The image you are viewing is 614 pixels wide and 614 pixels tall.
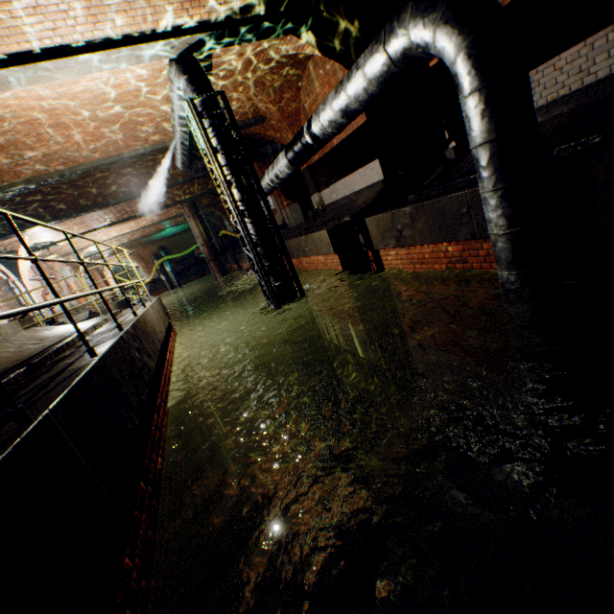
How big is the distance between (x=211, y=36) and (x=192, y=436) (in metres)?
7.37

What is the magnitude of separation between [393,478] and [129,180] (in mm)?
14687

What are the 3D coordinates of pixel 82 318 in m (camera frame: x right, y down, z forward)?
(-12.93, 0.64, 17.72)

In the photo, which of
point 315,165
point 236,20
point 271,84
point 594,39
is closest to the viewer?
point 594,39

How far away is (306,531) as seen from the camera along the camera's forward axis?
5.68m

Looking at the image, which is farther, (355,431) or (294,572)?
(355,431)

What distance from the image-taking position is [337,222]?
927 centimetres

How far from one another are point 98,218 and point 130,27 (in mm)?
14544

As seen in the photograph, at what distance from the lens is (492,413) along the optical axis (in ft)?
18.7

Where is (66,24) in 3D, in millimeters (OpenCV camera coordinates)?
(-3761, -4422, 4805)

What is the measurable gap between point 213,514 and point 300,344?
4141 millimetres

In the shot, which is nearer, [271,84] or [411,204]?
[411,204]

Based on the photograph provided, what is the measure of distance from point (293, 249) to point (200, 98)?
18.9 feet

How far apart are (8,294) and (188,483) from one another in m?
19.6

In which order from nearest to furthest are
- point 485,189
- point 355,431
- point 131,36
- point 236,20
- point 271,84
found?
1. point 485,189
2. point 131,36
3. point 236,20
4. point 355,431
5. point 271,84

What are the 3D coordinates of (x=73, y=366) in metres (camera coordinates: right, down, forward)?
(-2.02, 0.52, 2.65)

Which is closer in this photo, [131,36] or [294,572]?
[294,572]

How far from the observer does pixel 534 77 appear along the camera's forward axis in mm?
4828

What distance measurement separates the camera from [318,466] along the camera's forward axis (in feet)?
24.3

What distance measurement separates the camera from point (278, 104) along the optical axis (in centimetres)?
1048

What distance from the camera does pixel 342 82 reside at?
15.7 feet

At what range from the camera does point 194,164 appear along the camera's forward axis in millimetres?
13195

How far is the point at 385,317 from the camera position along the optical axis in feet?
25.0
